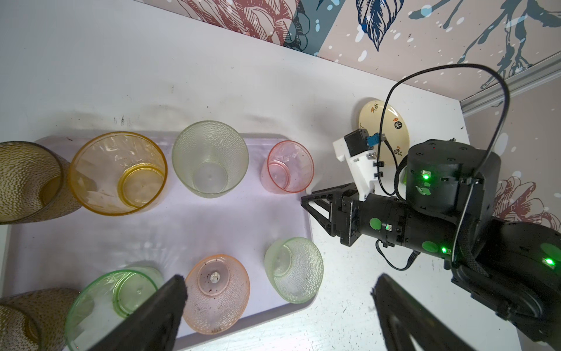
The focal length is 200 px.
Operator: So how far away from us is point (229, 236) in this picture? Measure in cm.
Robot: Depth: 30.9 cm.
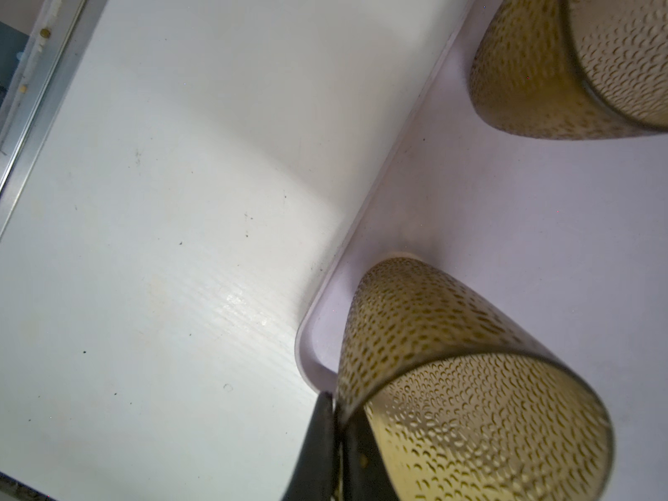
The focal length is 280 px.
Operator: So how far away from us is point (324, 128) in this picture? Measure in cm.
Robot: Depth: 15.0 cm.
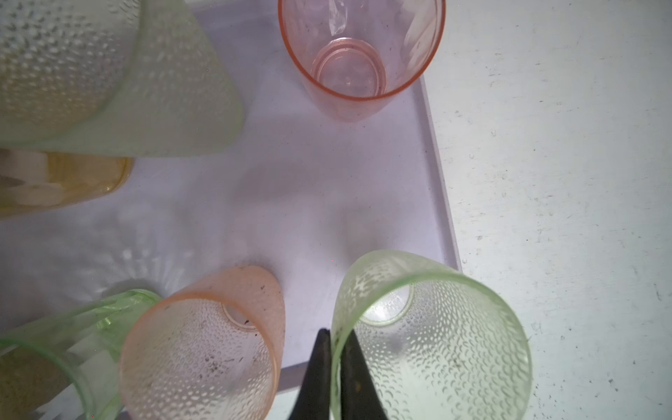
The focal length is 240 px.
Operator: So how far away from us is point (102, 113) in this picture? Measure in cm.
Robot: Depth: 7.0 cm.
